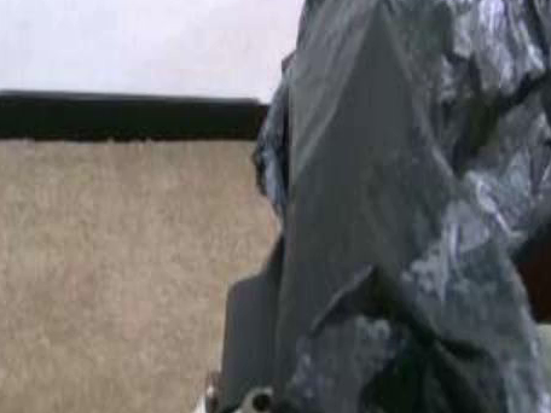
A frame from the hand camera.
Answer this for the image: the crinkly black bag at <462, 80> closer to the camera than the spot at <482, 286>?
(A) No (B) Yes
A
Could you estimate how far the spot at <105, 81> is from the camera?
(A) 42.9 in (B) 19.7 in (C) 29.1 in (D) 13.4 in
C
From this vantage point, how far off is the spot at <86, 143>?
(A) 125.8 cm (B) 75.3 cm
B
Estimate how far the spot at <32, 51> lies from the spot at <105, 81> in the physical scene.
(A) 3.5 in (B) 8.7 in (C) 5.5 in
A
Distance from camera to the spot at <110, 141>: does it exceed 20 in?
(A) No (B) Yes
B
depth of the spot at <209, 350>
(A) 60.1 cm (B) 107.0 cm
A
